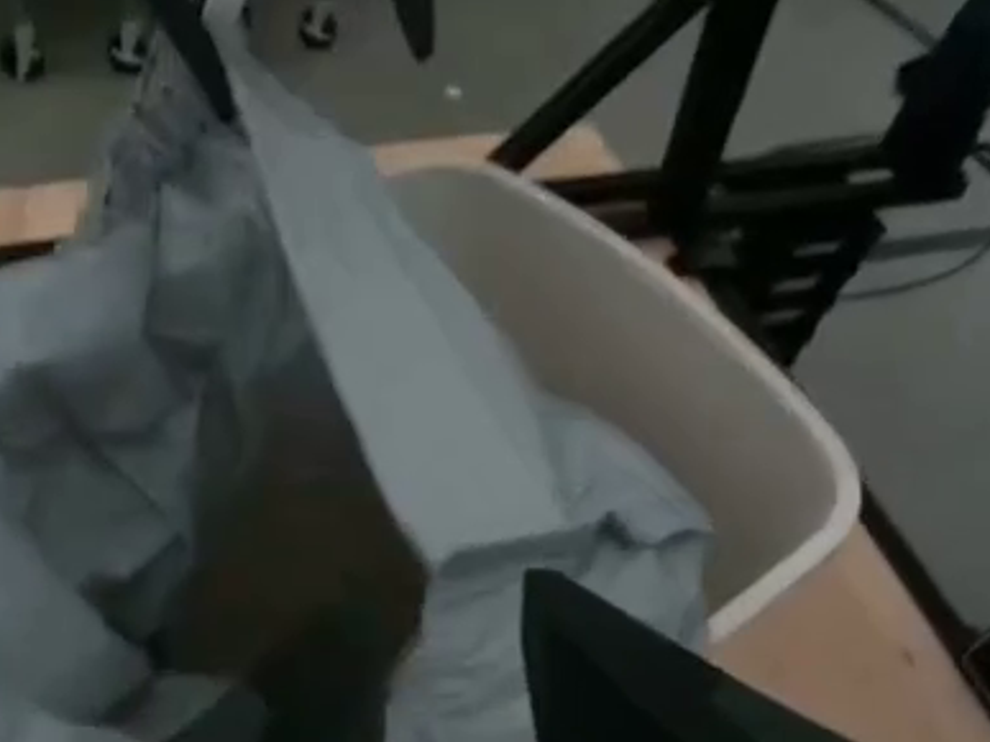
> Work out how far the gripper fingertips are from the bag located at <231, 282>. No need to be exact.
approx. 174 mm
